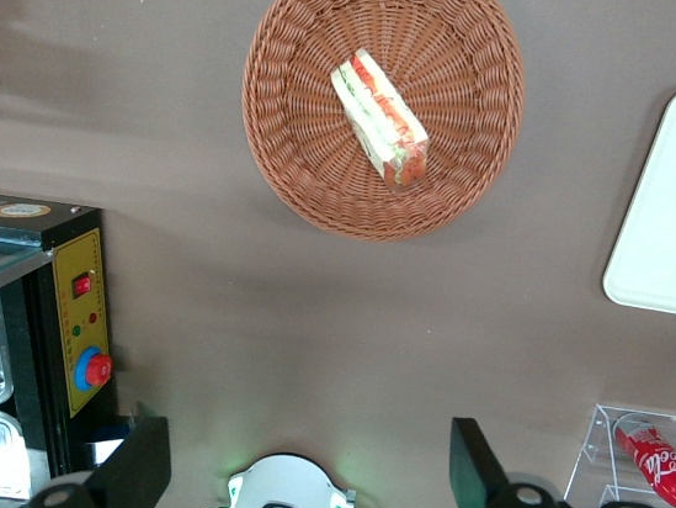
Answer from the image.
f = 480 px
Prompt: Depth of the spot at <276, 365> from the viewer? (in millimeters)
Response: 680 millimeters

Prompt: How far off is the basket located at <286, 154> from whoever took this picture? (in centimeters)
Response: 55.7 centimeters

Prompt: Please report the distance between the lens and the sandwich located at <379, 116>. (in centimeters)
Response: 46.5 centimeters

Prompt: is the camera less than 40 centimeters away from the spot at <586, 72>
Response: no

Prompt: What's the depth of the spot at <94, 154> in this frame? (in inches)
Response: 23.9 inches

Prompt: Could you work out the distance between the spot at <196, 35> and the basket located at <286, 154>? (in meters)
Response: 0.167 meters

